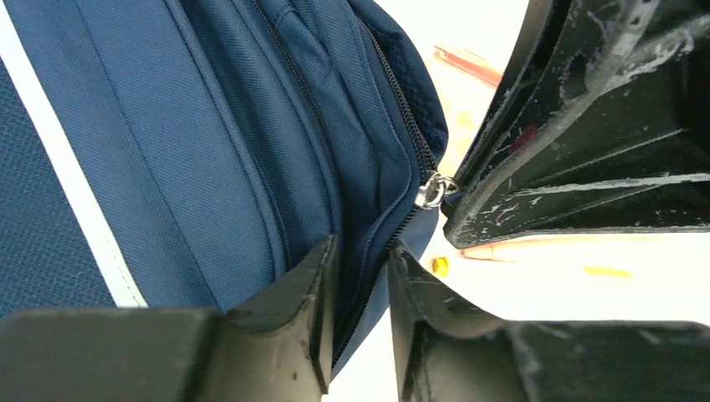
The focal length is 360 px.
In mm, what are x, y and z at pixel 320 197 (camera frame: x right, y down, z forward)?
(-17, -2, 147)

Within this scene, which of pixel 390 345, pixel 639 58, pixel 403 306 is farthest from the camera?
pixel 390 345

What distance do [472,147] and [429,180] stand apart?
0.066ft

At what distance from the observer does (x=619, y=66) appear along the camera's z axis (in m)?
0.065

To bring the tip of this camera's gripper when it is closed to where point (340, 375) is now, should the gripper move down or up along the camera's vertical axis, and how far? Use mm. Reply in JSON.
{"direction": "down", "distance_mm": 85}

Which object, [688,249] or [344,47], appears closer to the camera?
[344,47]

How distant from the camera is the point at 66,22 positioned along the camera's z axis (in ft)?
0.425

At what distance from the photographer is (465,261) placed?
22.9cm

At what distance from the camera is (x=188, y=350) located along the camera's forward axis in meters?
0.032

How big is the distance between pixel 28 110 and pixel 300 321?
0.128m

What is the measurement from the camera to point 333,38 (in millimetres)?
141

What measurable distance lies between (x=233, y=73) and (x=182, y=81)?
20 mm

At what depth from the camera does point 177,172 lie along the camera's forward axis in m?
0.130

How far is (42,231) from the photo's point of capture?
0.396 ft

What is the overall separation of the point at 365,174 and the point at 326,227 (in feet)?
0.091

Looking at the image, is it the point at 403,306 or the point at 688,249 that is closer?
the point at 403,306

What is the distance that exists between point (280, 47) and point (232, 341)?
0.138 metres

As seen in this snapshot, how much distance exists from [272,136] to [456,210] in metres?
0.077

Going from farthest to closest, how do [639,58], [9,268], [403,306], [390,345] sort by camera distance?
1. [390,345]
2. [9,268]
3. [403,306]
4. [639,58]

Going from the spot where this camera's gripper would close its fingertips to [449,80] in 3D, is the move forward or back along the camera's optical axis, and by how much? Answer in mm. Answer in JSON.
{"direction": "forward", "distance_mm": 104}

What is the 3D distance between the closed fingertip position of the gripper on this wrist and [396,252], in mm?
28

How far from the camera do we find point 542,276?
0.230 m

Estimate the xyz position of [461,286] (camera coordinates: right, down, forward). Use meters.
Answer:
(0.063, 0.054, 0.227)

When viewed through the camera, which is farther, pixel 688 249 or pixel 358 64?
pixel 688 249

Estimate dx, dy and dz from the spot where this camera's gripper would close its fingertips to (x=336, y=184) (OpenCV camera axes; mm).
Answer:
(-10, -26, 5)

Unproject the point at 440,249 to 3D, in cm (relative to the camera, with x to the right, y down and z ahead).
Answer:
(5.1, 3.1, 23.0)

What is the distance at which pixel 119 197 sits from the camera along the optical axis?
0.123 m
